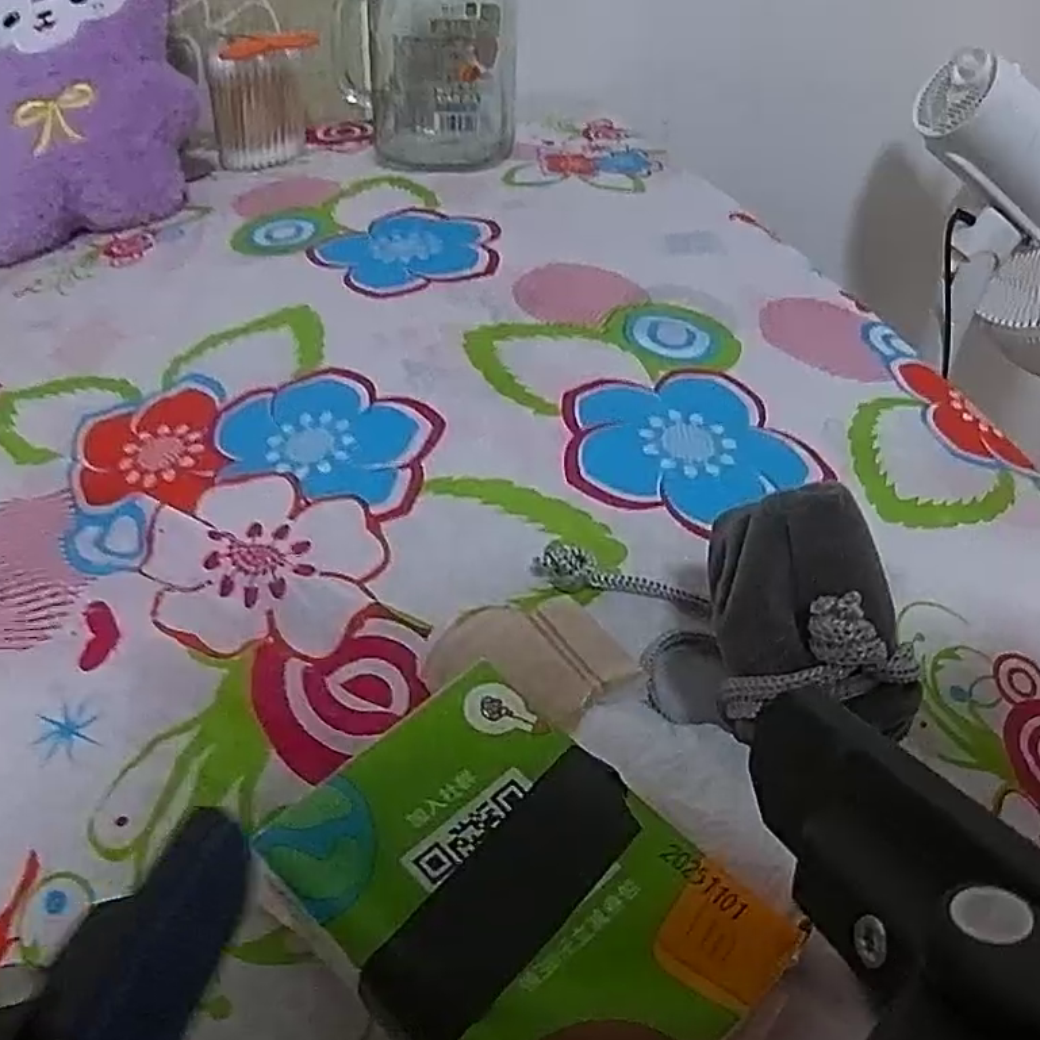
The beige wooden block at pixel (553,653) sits 6.4 inches from the camera.
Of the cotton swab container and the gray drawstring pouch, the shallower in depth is the gray drawstring pouch.
